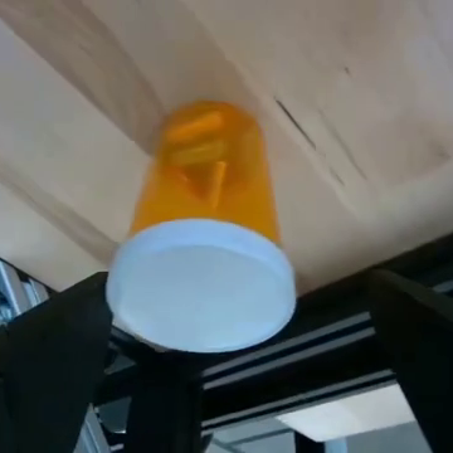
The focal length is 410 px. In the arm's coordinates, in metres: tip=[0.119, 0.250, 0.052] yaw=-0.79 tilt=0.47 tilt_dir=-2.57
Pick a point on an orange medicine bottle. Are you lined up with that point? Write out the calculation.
Orange medicine bottle: at (199, 285)
Where the gripper would land: (259, 156)
Offset right in the picture ≈ -0.013 m
Offset up in the picture ≈ 0.009 m, ignoring height (the point only appears below the landing spot because of the viewpoint)
Picture right, in the arm's axes = (cos(yaw), sin(yaw)) = (cos(-0.79), sin(-0.79)) = (0.704, -0.710)
Picture up, in the arm's axes = (-sin(yaw), cos(yaw)) = (0.710, 0.704)
Move = offset right · picture right + offset up · picture up = -0.013 · (0.704, -0.710) + 0.009 · (0.710, 0.704) = (-0.003, 0.016) m
Goal = tip + move = (0.119, 0.250) + (-0.003, 0.016) = (0.116, 0.266) m
Length of the move = √((-0.003)² + 0.016²) = 0.016 m
Lined up (within 0.02 m)? 0.016 < 0.02, so yes
